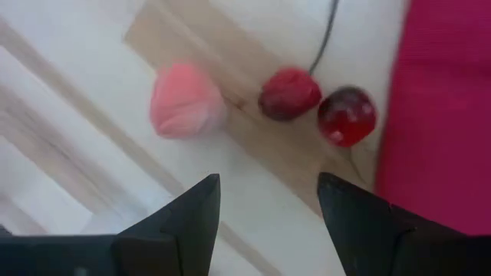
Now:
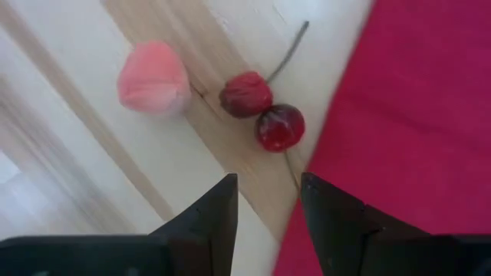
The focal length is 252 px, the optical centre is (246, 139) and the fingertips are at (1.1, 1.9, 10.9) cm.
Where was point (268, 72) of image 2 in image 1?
[308, 62]
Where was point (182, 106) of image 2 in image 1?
[219, 123]
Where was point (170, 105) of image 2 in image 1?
[205, 125]
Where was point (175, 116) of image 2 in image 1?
[213, 134]
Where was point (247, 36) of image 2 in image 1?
[273, 27]
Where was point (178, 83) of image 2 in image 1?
[210, 100]
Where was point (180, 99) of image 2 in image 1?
[215, 116]
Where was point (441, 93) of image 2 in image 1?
out of view
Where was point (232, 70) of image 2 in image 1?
[265, 70]
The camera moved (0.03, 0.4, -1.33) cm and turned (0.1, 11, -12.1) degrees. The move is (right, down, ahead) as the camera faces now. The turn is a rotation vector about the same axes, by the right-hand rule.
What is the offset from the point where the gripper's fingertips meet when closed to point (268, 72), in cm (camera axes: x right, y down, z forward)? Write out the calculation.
In image 1: (308, 62)
Lens distortion: small
Corrected for the turn = (308, 62) rotated by (-0.1, -11, 12.1) degrees = (273, 74)
Disparity in x = 273 − 268 = 5 px, too small to triangulate
Depth by eye ≈ 11.3 cm
Right of the camera = (x − centre x) × depth ÷ focal length = (268 − 246) × 11.3 ÷ 252 = 1.0 cm
Down from the camera = (y − centre y) × depth ÷ focal length = (72 − 139) × 11.3 ÷ 252 = -3.0 cm
Offset = (right, down, depth) − fingertips = (1.0, -3.0, 11.3) − (1.1, 1.9, 10.9) = (-0.1, -4.9, 0.4) cm
Between the fingers? no
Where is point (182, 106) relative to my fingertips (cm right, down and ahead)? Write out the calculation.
In image 1: (219, 123)
Lens distortion: small
Corrected for the turn = (219, 123) rotated by (-0.1, -11, 12.1) degrees = (173, 112)
Disparity in x = 173 − 182 = -9 px, too small to triangulate
Depth by eye ≈ 10.3 cm
Right of the camera = (x − centre x) × depth ÷ focal length = (182 − 246) × 10.3 ÷ 252 = -2.6 cm
Down from the camera = (y − centre y) × depth ÷ focal length = (106 − 139) × 10.3 ÷ 252 = -1.3 cm
Offset = (right, down, depth) − fingertips = (-2.6, -1.3, 10.3) − (1.1, 1.9, 10.9) = (-3.7, -3.2, -0.6) cm
Between the fingers? no
